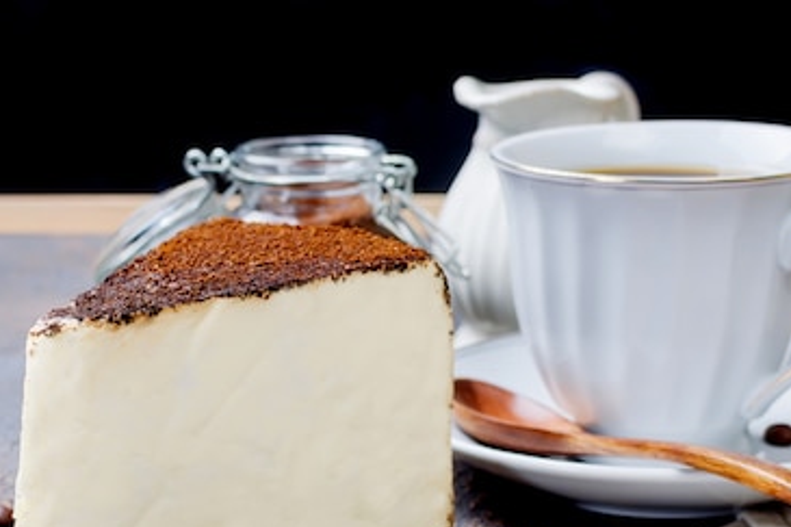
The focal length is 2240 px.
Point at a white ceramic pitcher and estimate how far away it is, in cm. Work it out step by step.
Position in the image: (484, 185)
Opposite edges: (458, 319), (555, 79)
Apparent span = sqrt((555 - 458)^2 + (319 - 79)^2) = 259 px
Actual span: about 7.6 cm
Depth = focal length * actual span / apparent span = 2240 * 7.6 / 259 = 65.7 cm
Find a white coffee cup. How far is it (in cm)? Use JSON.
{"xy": [679, 267], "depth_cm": 53.2}
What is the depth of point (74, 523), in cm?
48.4
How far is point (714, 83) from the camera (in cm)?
87.7
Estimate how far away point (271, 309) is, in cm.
48.9
